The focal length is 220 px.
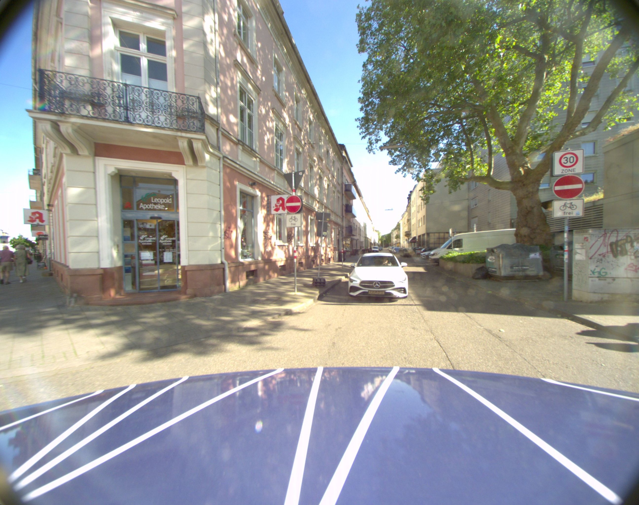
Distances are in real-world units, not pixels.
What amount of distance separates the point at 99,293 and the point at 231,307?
325 centimetres

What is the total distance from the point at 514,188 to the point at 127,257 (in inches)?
767

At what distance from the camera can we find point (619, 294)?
5.31 m

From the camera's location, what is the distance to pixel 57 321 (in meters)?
4.97

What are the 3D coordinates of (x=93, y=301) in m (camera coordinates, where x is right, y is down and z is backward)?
(-5.65, 1.15, -5.57)

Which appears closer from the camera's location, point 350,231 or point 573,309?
point 573,309

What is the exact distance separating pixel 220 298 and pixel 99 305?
110 inches

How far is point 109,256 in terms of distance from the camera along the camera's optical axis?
5.89 m

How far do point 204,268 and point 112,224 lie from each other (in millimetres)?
2703

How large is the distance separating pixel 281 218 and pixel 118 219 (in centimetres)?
645

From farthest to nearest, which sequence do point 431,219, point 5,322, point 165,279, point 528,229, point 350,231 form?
point 431,219 → point 350,231 → point 528,229 → point 165,279 → point 5,322

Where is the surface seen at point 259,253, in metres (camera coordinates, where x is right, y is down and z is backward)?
(-2.51, -0.06, -9.20)

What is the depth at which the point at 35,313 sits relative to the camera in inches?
219

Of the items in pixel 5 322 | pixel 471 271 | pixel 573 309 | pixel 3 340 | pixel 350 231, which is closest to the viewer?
pixel 3 340

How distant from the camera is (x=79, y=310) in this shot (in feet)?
17.9

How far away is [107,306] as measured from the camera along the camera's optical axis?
572cm

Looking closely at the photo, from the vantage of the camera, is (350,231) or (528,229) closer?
(528,229)

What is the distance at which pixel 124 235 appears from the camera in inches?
273

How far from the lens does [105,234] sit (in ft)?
18.8

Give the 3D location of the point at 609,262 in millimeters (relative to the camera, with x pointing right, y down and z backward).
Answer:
(6876, 185, -5350)

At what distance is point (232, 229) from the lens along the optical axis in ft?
24.9

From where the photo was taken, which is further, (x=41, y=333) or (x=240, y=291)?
(x=240, y=291)

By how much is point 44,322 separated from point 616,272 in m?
13.1
